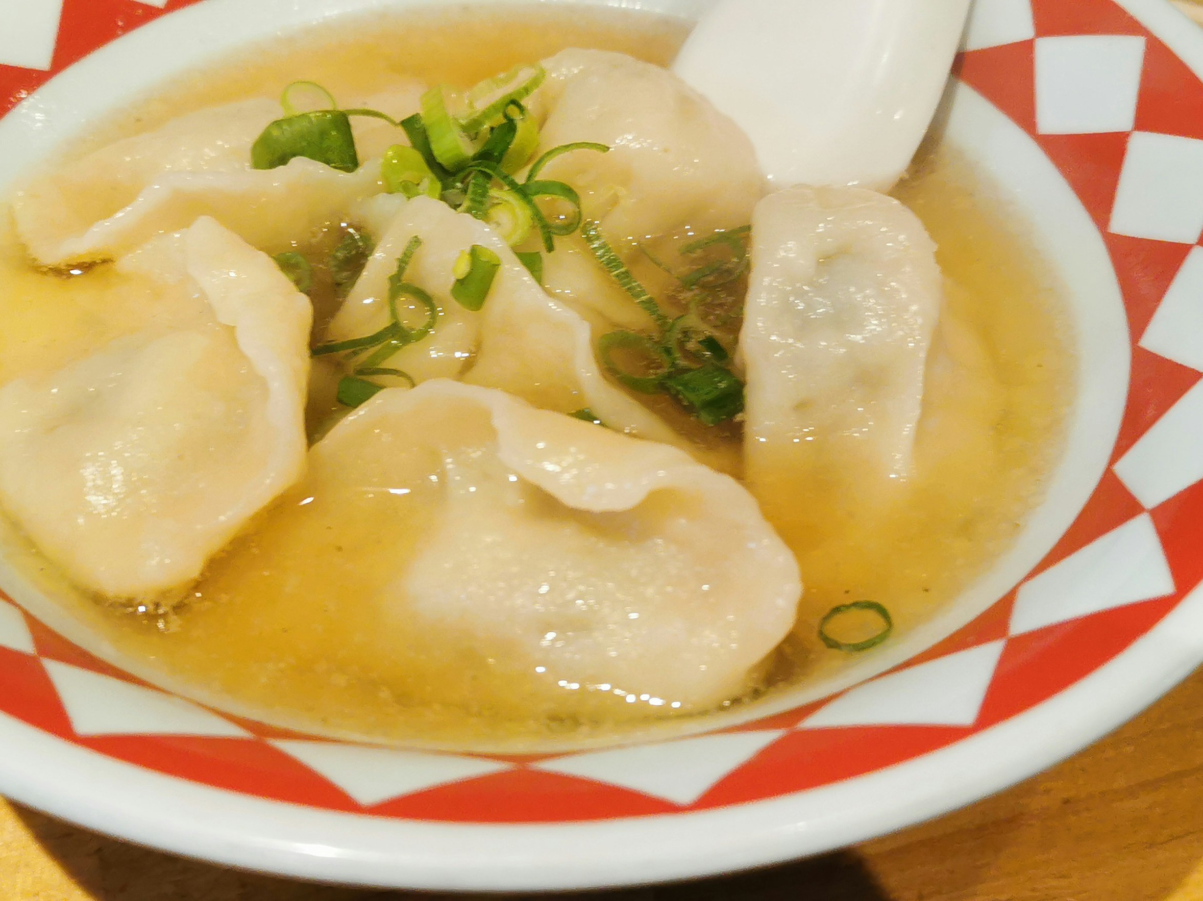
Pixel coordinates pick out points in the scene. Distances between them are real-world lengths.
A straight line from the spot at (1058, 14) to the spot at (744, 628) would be 12 cm long.
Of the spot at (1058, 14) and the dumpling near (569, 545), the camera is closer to the dumpling near (569, 545).
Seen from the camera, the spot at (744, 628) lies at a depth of 16 cm.
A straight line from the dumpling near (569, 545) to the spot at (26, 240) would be 10 cm long.
